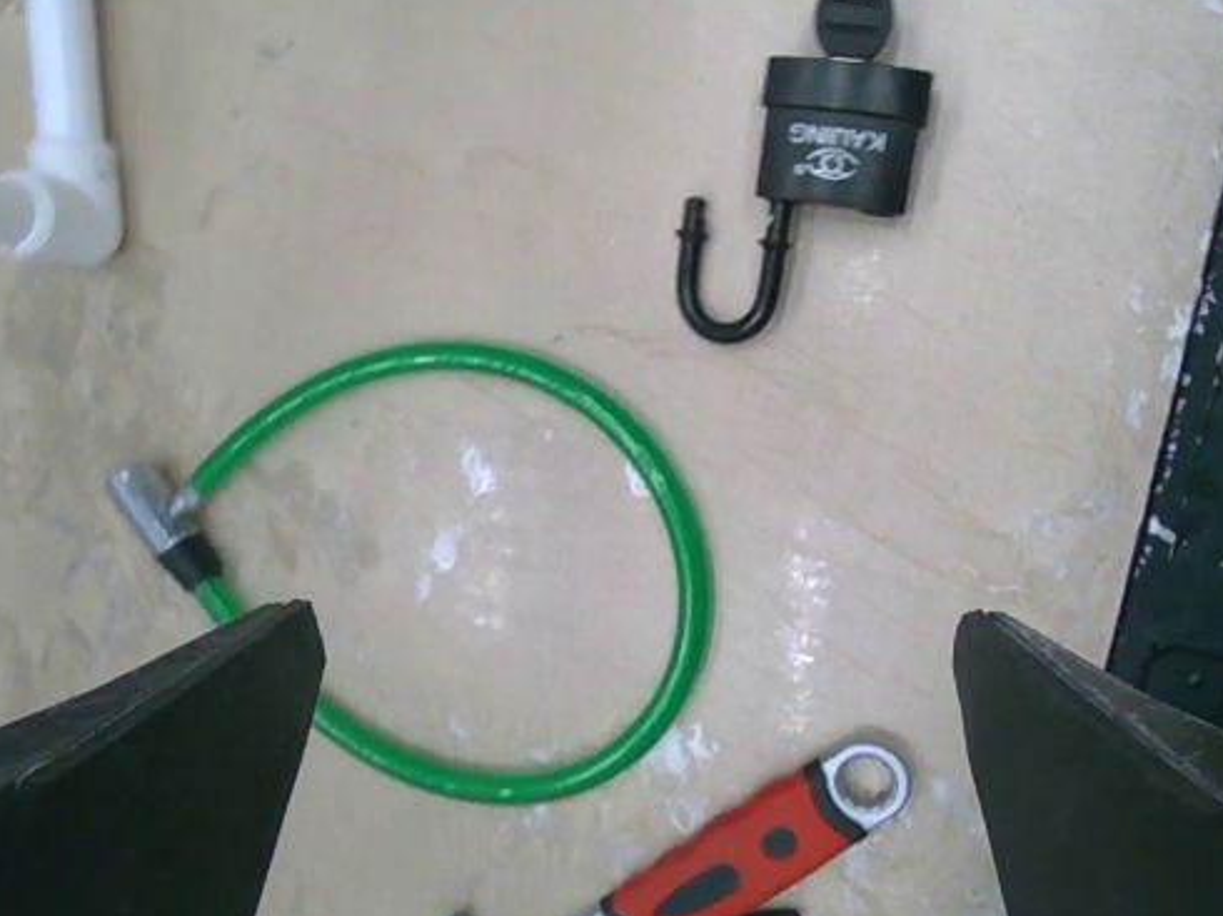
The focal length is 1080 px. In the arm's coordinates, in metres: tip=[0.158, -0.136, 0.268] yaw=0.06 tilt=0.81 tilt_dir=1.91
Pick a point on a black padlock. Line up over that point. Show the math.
Black padlock: pixel (847, 106)
Spot straight below the gripper: (857, 479)
Error right in the image: about -0.001 m
Error up in the image: about 0.127 m
Image right, in the arm's axes = (cos(yaw), sin(yaw)) = (cos(0.06), sin(0.06)) = (0.998, 0.060)
Image up, in the arm's axes = (-sin(yaw), cos(yaw)) = (-0.060, 0.998)
Move = error right * image right + error up * image up = -0.001 * (0.998, 0.060) + 0.127 * (-0.060, 0.998) = (-0.009, 0.127) m
Target = tip + move = (0.158, -0.136) + (-0.009, 0.127) = (0.149, -0.009) m
Distance to move = sqrt((-0.009)^2 + 0.127^2) = 0.127 m
Lined up already (within 0.02 m)? 0.127 >= 0.02, so no
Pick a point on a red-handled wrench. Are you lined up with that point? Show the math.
Red-handled wrench: pixel (809, 817)
Spot straight below the gripper: (857, 479)
Error right in the image: about -0.014 m
Error up in the image: about -0.124 m
Image right, in the arm's axes = (cos(yaw), sin(yaw)) = (cos(0.06), sin(0.06)) = (0.998, 0.060)
Image up, in the arm's axes = (-sin(yaw), cos(yaw)) = (-0.060, 0.998)
Move = error right * image right + error up * image up = -0.014 * (0.998, 0.060) + (-0.124) * (-0.060, 0.998) = (-0.007, -0.125) m
Target = tip + move = (0.158, -0.136) + (-0.007, -0.125) = (0.151, -0.261) m
Distance to move = sqrt((-0.007)^2 + (-0.125)^2) = 0.125 m
Lined up (within 0.02 m)? 0.125 >= 0.02, so no
